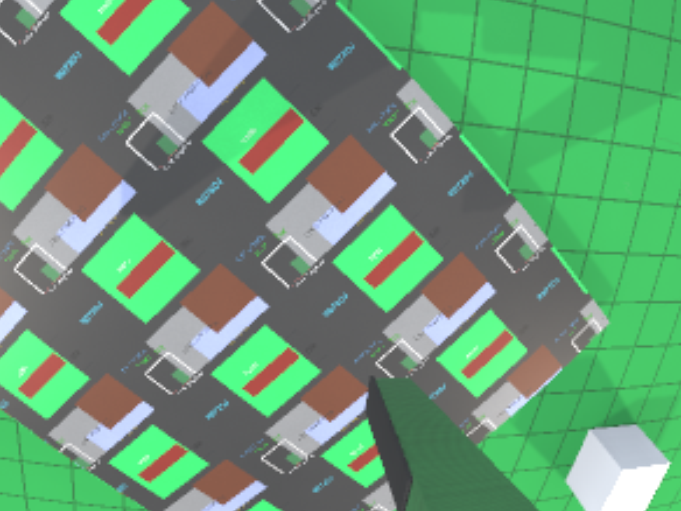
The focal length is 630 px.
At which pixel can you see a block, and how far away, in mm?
(616, 472), 223 mm

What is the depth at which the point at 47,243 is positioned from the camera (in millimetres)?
159

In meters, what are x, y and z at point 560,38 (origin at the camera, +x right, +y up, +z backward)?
(0.071, 0.065, -0.180)

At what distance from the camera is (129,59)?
14.5 centimetres

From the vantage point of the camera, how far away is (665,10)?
184 millimetres

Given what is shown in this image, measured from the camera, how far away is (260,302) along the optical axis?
0.585 ft

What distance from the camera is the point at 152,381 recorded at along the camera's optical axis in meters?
0.182

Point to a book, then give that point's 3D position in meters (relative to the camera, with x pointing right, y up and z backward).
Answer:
[171,197], at (-0.045, 0.015, -0.161)

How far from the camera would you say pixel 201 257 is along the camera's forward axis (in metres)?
0.170

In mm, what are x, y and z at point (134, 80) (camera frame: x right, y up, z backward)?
(-52, 44, -148)

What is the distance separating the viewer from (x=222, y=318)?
0.584 feet

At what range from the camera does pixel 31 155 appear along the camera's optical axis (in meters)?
0.149
